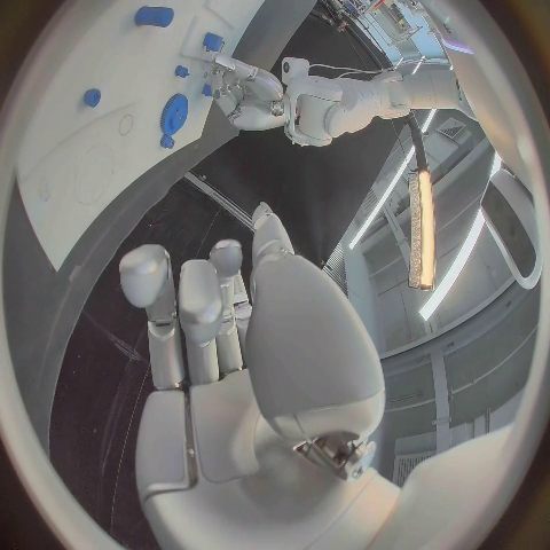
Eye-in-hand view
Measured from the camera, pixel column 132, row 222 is 24.0 centimeters away.
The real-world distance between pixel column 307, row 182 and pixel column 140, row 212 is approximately 115.7 centimeters.
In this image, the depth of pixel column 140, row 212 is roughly 25.6 centimeters.
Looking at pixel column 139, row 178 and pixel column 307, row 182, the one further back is pixel column 307, row 182.
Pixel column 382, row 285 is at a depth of 248.8 centimeters.
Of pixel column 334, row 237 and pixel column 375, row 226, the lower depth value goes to pixel column 334, row 237.
